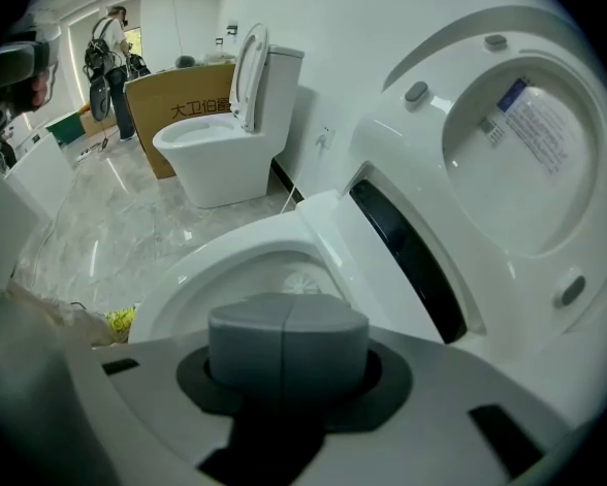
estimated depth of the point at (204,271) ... 0.23 m
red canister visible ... No
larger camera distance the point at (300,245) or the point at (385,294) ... The point at (300,245)
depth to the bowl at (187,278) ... 0.21 m
